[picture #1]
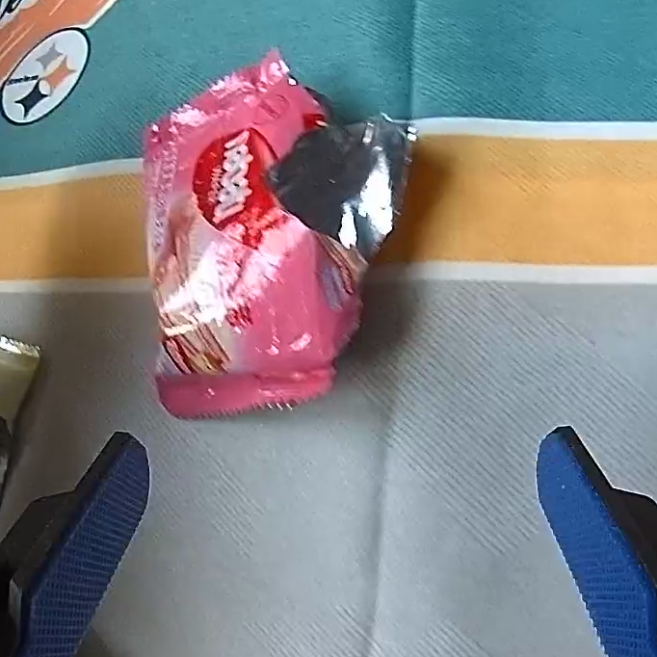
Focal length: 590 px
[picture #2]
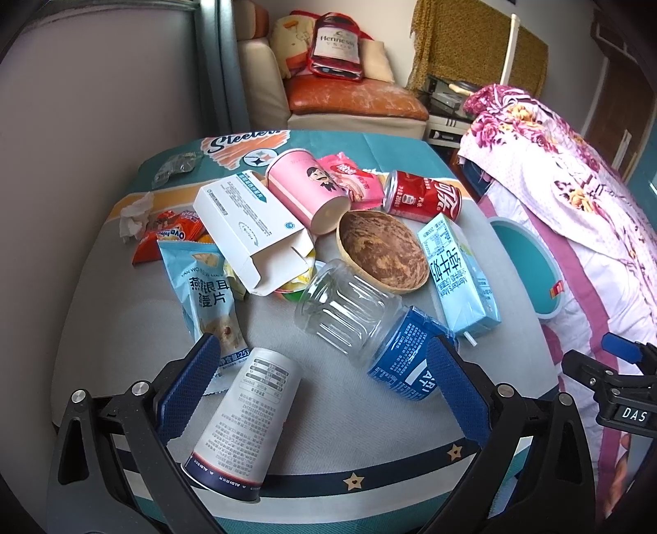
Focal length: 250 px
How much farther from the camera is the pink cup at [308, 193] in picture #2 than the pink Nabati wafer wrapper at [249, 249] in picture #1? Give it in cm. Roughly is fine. 9 centimeters
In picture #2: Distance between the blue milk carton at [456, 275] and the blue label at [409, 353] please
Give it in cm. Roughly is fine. 10 centimeters
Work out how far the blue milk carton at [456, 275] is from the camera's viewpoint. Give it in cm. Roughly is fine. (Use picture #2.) 21 centimeters
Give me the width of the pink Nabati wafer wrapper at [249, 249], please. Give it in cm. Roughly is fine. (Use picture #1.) 8 centimeters
